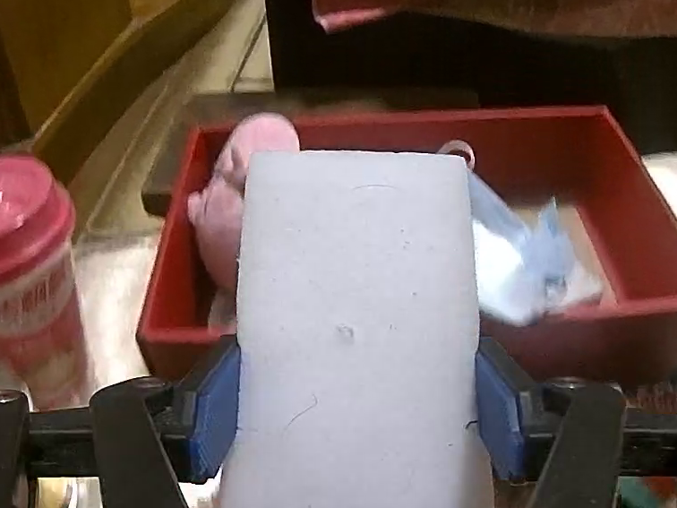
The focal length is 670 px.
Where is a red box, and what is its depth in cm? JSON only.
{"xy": [660, 313], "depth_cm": 29.8}
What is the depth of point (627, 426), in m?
0.09
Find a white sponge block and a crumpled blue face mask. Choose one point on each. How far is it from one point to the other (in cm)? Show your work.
White sponge block: pixel (355, 340), depth ≈ 14.5 cm
Crumpled blue face mask: pixel (526, 259), depth ≈ 30.5 cm
Difference across the image ≈ 7.8 cm
Depth difference = 30.5 - 14.5 = 16.0 cm
Straight-line distance = √(difference across the image² + depth difference²) = √(7.8² + 16.0²) = 17.8 cm
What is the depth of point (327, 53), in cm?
58.5
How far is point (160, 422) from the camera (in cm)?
9.9
